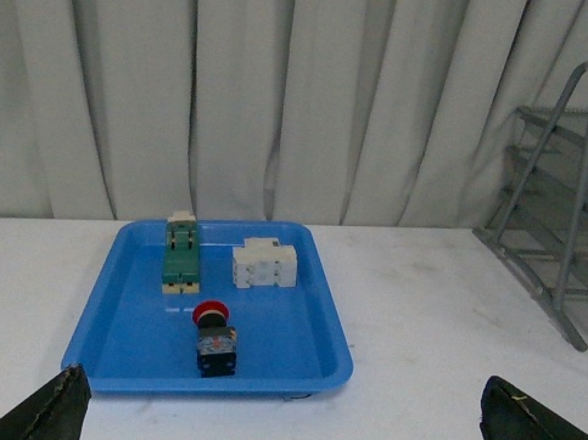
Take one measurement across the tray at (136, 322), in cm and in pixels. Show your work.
Real span ≈ 26.7 cm
Opposite edges: (86, 305), (335, 309)
Span in the image = √((335 - 86)² + (309 - 305)²) = 249 px
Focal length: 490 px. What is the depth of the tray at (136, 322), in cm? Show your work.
Depth = focal length × real span / span in the image = 490 × 26.7 / 249 = 52.5 cm
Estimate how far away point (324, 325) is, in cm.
51.3
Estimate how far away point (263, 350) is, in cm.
51.1
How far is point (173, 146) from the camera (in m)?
0.679
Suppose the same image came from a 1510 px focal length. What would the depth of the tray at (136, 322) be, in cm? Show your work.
Depth = focal length × real span / span in the image = 1510 × 26.7 / 249 = 161.9 cm
